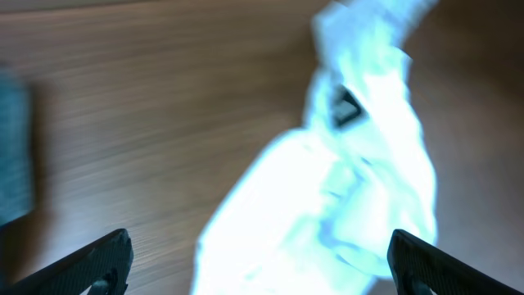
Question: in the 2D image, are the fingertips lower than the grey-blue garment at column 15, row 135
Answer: Yes.

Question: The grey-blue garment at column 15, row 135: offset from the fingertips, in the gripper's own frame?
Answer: Go 28.7 centimetres to the left, 4.9 centimetres down and 20.9 centimetres forward.

